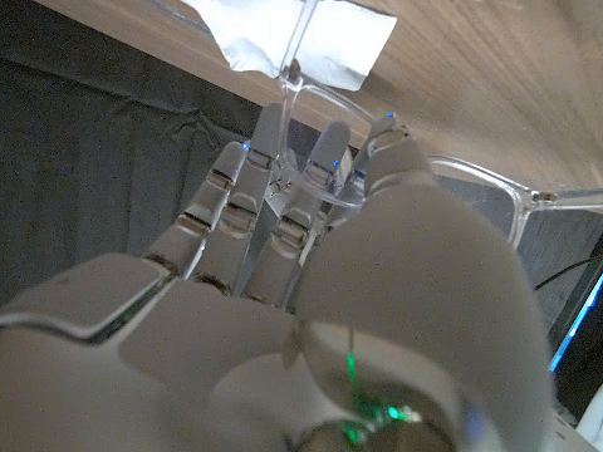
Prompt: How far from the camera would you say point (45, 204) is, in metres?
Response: About 0.458 metres from the camera.

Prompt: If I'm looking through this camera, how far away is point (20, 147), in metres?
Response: Its depth is about 0.419 metres.

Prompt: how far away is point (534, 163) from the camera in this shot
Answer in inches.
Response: Approximately 15.7 inches.

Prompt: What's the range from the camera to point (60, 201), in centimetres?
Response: I'd estimate 46.9 centimetres.

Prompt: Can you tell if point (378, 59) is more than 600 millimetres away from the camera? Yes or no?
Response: No.

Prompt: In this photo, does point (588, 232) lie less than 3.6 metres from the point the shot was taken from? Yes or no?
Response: Yes.

